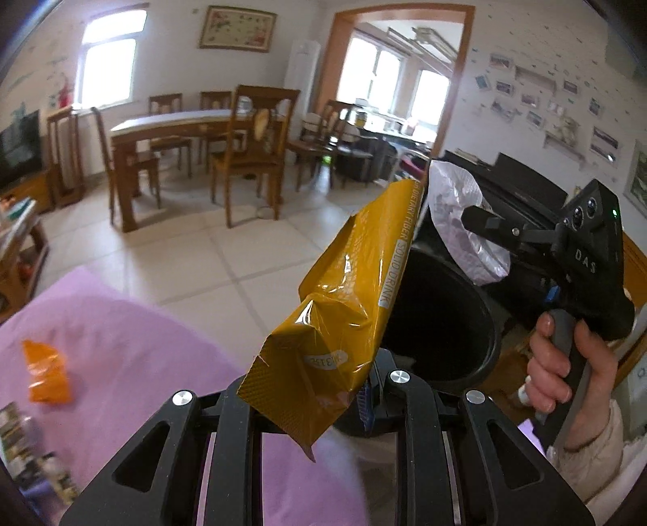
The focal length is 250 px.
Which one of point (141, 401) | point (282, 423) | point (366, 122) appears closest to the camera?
point (282, 423)

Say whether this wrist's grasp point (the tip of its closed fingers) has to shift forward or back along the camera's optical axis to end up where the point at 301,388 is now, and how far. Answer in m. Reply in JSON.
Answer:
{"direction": "back", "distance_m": 0.050}

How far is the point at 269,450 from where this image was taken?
0.147 m

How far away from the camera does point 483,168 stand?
1243mm

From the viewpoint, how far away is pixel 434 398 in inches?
2.81

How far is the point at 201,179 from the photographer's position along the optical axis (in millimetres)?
2243

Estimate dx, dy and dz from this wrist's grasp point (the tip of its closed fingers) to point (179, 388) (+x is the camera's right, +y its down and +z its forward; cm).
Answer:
(-12.2, 6.4, 3.8)

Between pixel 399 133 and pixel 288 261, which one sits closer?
pixel 288 261

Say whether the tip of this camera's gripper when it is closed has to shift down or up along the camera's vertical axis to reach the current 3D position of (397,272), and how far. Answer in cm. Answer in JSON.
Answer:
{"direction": "up", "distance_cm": 3.4}

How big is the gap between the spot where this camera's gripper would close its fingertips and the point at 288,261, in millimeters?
1354

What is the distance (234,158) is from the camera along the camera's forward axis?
4.855 ft

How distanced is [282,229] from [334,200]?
31.11 inches

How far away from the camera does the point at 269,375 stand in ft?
0.235

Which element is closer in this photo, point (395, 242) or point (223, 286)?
point (395, 242)

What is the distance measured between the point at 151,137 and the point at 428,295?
5.732ft

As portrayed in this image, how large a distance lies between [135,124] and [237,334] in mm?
1535

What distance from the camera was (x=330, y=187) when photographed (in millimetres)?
2557

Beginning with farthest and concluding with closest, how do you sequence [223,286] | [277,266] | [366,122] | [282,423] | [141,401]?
[366,122] > [277,266] > [223,286] > [141,401] > [282,423]

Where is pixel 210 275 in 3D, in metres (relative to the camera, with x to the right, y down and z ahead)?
(-0.613, 0.021, 1.250)

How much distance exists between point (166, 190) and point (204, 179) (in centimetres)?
42.6

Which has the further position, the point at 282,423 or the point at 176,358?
the point at 176,358

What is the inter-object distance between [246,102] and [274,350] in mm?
1675

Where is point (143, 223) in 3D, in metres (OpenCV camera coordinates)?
(-1.354, -0.359, 1.493)

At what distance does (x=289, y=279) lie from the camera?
4.413 ft

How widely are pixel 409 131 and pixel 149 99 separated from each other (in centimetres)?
371.8

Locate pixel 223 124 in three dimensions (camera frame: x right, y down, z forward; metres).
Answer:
(-0.667, -0.976, 1.355)

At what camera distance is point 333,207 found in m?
2.178
